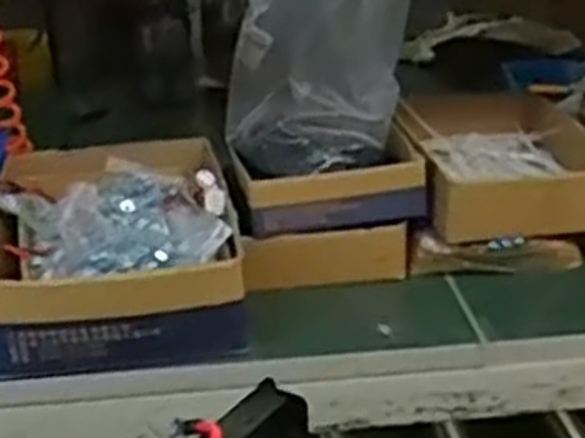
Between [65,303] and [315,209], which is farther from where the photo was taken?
[315,209]

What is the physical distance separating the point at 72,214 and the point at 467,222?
0.943ft

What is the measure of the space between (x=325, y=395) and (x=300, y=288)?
0.335ft

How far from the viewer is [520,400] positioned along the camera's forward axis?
735 millimetres

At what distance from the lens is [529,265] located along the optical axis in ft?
2.69

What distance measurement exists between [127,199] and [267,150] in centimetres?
11.7

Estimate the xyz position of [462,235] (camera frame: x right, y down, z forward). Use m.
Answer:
(0.124, 0.012, 0.792)

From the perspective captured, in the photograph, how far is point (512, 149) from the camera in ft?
3.03

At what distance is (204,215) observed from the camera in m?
0.78

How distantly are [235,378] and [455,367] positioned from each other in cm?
15.1

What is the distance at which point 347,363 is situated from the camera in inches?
28.54

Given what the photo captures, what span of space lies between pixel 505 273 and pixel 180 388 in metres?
0.26

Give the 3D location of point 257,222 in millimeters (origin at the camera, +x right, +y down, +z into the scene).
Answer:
(-25, 3, 787)

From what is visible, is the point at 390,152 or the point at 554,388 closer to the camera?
the point at 554,388

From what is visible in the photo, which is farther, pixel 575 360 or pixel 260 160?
pixel 260 160

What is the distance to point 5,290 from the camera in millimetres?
682

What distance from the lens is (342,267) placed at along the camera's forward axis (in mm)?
806

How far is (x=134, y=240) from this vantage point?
2.467 ft

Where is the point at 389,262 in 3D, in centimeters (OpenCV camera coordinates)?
(7.3, 3.3, 81.3)

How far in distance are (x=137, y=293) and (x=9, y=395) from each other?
115mm

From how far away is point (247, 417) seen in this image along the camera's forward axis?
1.749 ft
